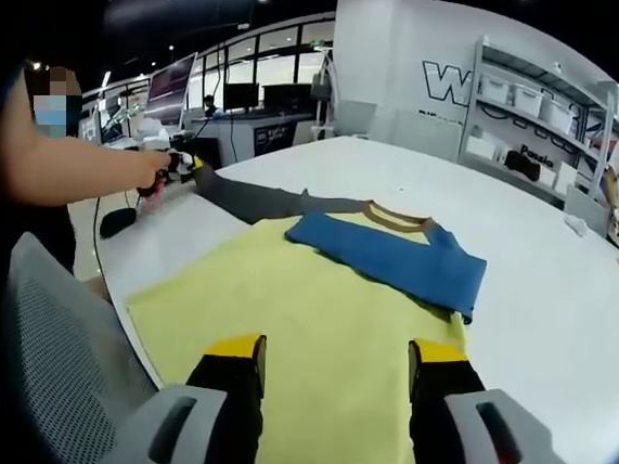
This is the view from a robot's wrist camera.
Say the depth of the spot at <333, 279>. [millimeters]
About 272 mm.
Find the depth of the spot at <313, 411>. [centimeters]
About 14.2 cm.
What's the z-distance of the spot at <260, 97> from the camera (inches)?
About 143.2 in.
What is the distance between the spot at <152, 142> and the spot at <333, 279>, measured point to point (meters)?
About 0.377 m.
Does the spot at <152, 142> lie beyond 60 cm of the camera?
No.
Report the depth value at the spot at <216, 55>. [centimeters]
About 391.1 cm.
